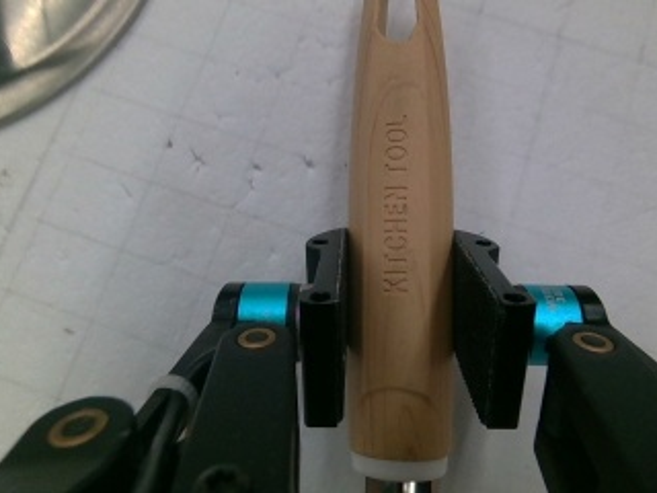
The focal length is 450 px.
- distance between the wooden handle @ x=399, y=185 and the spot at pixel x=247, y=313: 3.6 centimetres
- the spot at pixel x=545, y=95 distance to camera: 12.2 centimetres
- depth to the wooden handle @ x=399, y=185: 8.5 centimetres
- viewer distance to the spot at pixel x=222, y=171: 12.3 centimetres
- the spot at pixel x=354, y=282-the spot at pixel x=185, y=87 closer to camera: the spot at pixel x=354, y=282
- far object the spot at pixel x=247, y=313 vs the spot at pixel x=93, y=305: the spot at pixel x=93, y=305
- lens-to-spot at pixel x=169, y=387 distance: 6.7 centimetres
